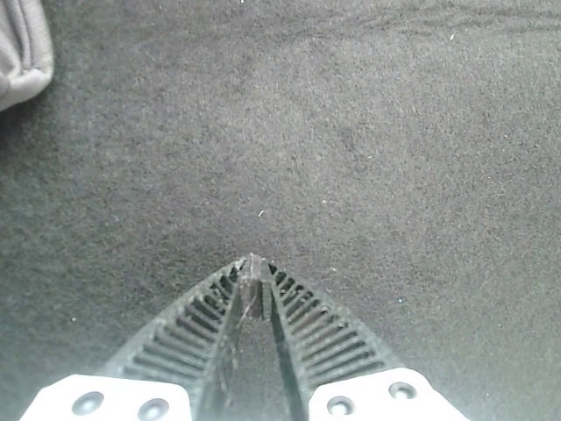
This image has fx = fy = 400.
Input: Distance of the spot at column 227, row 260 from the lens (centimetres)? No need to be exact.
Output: 16 centimetres, roughly.
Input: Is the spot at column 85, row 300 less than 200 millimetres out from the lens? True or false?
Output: true
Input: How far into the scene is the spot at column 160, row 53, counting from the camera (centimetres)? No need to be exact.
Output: Depth: 18 centimetres.
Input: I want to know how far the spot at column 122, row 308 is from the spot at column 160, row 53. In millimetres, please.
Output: Roughly 109 millimetres in a straight line.
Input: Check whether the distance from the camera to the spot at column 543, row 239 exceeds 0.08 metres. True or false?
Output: true
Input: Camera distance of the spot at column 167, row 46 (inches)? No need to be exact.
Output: Maybe 7 inches.
